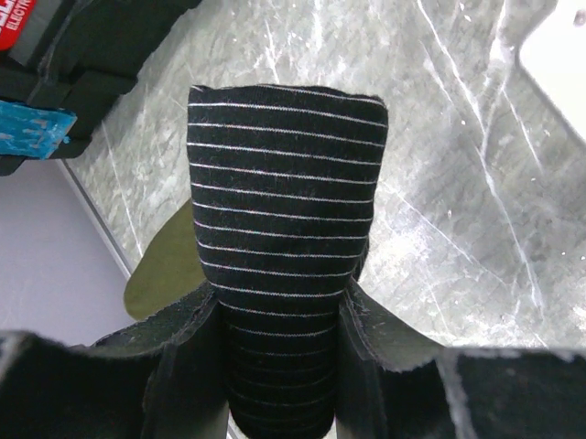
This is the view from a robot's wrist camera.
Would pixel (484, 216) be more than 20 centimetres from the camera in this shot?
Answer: Yes.
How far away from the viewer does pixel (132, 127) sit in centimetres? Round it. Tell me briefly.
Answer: Its depth is about 43 centimetres.
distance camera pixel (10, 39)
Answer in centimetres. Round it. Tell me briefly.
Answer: 29 centimetres, roughly.
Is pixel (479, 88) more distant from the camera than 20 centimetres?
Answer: Yes.
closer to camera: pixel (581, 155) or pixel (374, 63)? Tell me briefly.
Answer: Pixel (581, 155), by the look of it.
